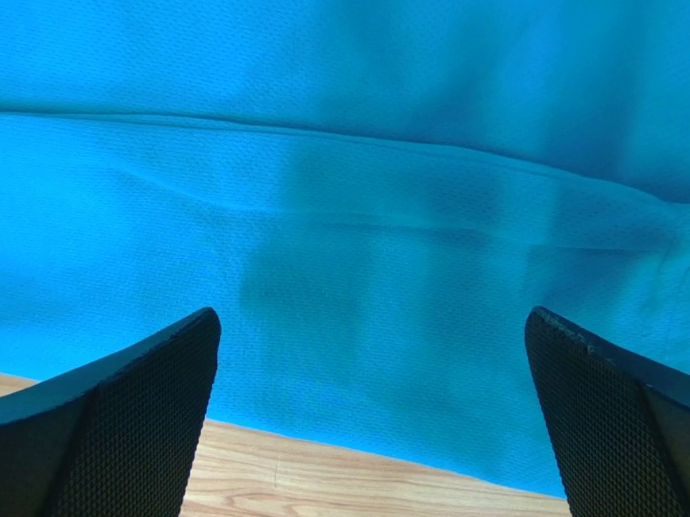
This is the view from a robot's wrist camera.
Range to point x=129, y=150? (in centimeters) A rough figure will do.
16

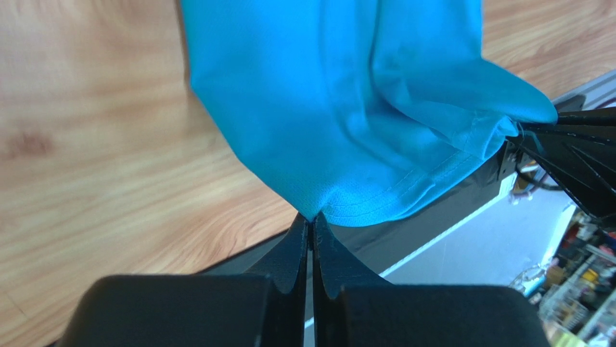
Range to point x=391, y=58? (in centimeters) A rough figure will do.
23

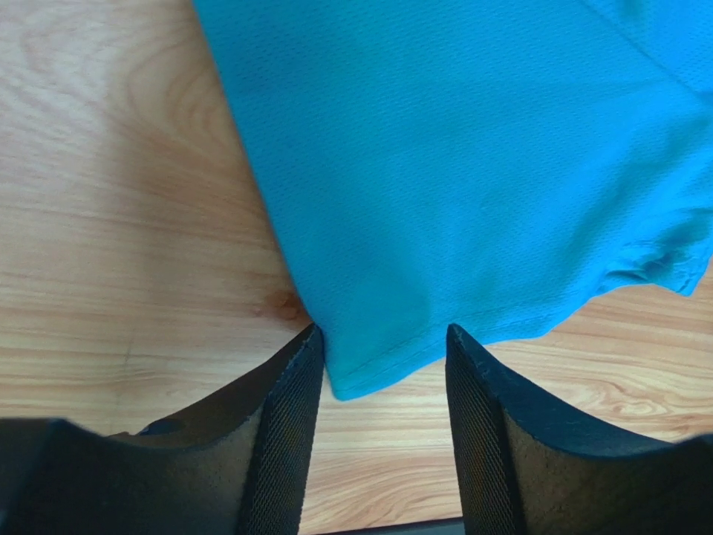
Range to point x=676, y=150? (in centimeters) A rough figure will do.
15

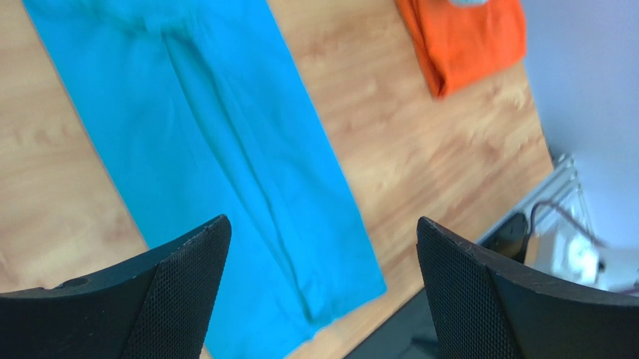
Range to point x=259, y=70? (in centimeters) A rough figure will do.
36

